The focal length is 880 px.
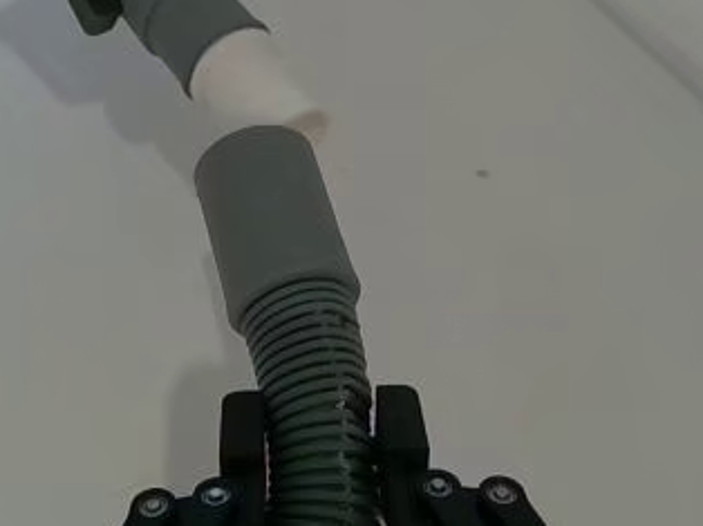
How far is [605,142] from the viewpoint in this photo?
1.299ft

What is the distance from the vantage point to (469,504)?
145 mm

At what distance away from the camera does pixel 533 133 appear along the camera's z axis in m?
0.39

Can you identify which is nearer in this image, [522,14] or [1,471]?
[1,471]

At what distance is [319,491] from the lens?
152 mm

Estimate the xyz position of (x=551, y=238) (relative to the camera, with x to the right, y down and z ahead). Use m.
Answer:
(0.076, -0.010, 0.345)

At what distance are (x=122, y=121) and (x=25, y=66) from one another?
1.70 inches

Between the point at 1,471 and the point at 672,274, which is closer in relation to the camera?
the point at 1,471

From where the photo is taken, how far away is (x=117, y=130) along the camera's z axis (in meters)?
0.32

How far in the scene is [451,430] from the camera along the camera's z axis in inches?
11.56

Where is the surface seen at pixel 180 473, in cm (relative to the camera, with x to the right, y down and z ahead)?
(-4.7, 5.8, 24.2)

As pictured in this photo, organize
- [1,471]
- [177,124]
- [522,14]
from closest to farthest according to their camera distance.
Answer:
[1,471]
[177,124]
[522,14]

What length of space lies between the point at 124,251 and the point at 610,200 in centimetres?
20.0

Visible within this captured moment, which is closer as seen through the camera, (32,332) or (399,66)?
(32,332)

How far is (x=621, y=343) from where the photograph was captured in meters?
0.33

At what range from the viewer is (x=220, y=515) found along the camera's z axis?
5.52 inches

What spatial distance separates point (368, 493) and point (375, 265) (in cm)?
16.6

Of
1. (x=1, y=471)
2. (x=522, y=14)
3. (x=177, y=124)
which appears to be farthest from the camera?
(x=522, y=14)

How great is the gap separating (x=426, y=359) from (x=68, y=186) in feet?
0.45

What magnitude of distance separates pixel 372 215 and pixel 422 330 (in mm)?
48

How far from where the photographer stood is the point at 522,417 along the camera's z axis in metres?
0.30

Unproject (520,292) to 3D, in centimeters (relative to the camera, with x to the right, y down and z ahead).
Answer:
(6.1, 1.0, 32.6)

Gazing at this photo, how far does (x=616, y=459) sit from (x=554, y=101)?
0.569 feet
